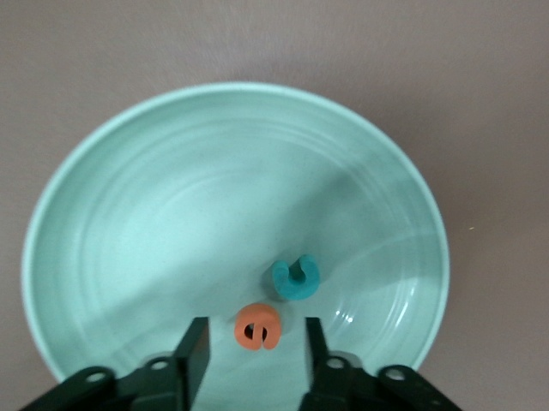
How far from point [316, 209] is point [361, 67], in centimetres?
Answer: Approximately 7.1 cm
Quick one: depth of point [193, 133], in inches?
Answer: Approximately 5.7 in
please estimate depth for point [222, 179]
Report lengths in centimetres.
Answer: Approximately 15.7 cm
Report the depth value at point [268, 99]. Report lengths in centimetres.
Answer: Approximately 13.4 cm
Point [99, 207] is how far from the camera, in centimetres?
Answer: Approximately 15.2 cm
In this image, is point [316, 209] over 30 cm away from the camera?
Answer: No
